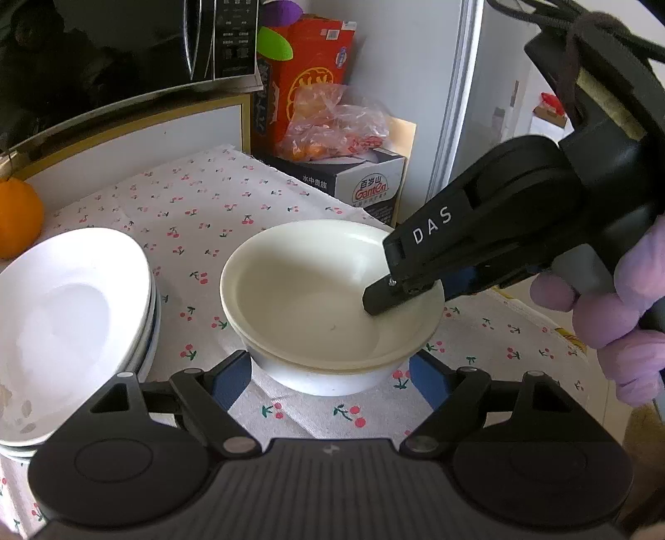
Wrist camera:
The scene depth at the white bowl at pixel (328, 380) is eleven centimetres.
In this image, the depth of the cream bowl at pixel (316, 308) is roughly eighteen centimetres.
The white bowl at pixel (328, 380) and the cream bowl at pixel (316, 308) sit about seven centimetres from each other.
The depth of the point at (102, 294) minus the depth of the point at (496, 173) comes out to nine centimetres.
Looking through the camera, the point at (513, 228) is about ten centimetres away.
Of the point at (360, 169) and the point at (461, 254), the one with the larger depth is the point at (360, 169).
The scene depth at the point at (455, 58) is fifty-two centimetres.
